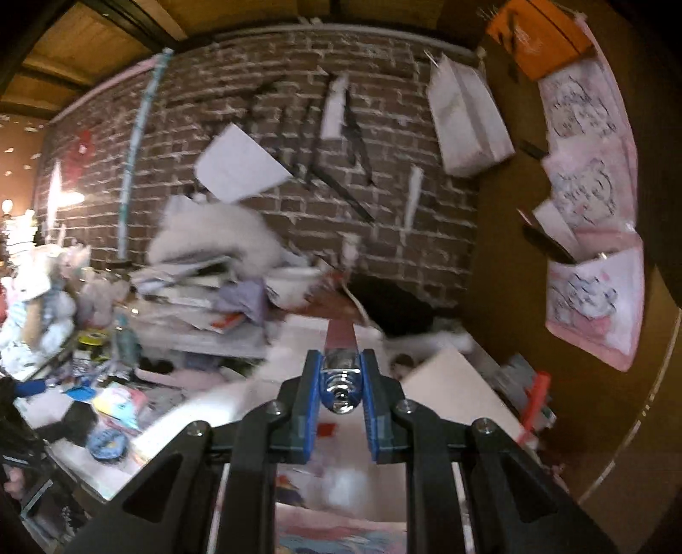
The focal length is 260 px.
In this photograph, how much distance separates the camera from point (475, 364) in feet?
1.552

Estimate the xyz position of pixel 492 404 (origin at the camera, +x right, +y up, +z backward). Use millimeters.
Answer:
(106, -80, -146)

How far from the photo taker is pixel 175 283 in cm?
47.3

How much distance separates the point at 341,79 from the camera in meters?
0.616

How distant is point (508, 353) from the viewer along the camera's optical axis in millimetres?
432

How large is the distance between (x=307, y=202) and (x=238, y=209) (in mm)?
196

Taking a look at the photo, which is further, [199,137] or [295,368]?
[199,137]

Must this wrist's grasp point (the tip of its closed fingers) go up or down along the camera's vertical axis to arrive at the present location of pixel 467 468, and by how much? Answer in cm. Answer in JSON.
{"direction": "down", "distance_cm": 1.9}

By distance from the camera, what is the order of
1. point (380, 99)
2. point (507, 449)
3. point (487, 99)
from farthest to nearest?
point (380, 99), point (487, 99), point (507, 449)

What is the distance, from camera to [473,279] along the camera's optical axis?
0.636 m

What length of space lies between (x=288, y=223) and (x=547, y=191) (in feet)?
2.118

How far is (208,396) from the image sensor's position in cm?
22.6

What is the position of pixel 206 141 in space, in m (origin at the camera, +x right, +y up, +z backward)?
(-0.432, 0.476, -0.664)

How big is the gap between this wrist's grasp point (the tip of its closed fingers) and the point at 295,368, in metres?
0.155

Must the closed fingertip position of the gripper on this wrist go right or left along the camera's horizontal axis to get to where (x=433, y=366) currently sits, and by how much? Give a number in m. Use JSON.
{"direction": "right", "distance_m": 0.085}

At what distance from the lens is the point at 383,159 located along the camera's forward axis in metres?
0.673

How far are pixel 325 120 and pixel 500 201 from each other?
0.529 m

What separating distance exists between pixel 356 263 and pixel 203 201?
1.688 ft

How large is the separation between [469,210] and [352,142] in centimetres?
39.8

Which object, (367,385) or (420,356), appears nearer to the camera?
(367,385)

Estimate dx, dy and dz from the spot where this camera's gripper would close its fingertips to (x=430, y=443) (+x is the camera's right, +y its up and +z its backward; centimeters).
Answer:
(2.4, -0.6, 6.9)

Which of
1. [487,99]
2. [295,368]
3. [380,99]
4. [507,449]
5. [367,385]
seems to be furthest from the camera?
[380,99]

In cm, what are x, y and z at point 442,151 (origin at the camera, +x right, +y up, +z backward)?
(28.1, 37.8, -60.9)

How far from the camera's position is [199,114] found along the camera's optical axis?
640mm

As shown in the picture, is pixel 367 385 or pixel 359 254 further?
pixel 359 254

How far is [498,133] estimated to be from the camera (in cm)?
42.6

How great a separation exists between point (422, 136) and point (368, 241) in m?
0.366
